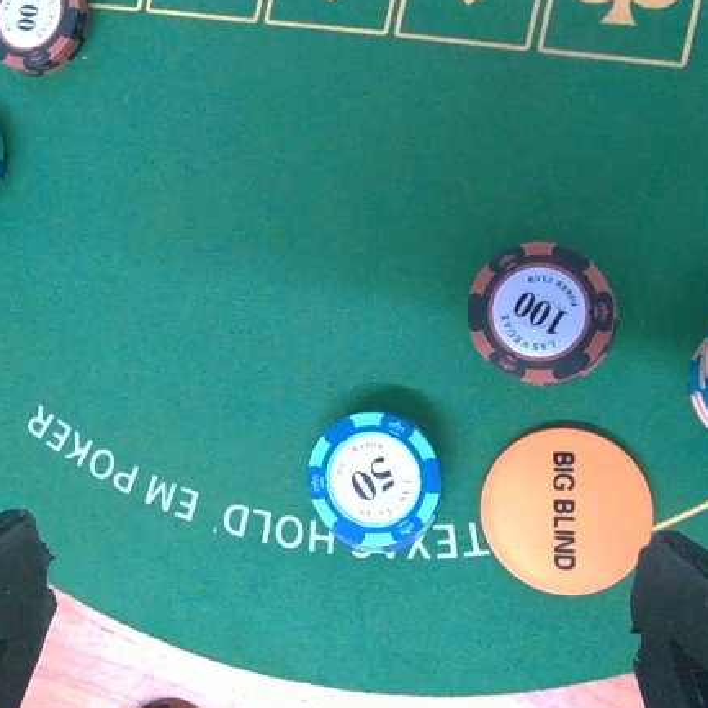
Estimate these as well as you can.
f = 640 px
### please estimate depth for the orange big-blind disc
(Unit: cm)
18.7

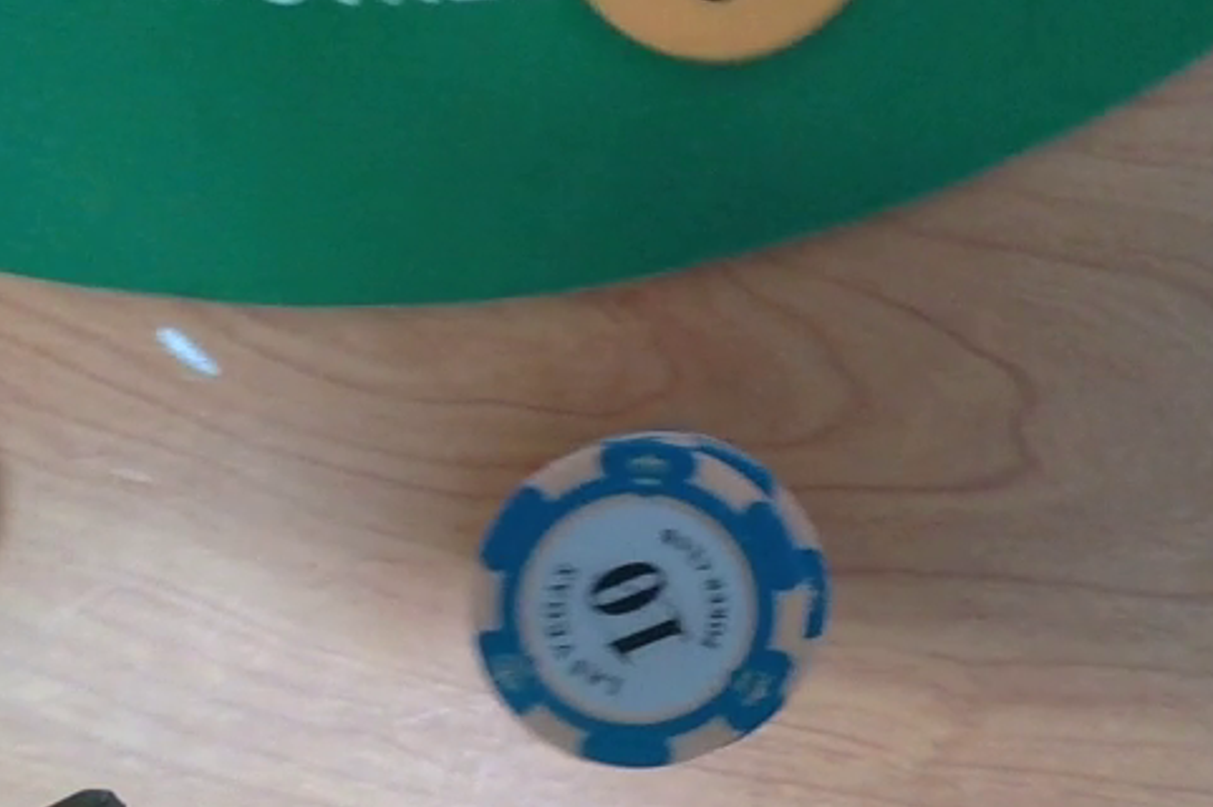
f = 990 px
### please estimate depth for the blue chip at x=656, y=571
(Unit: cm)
11.7

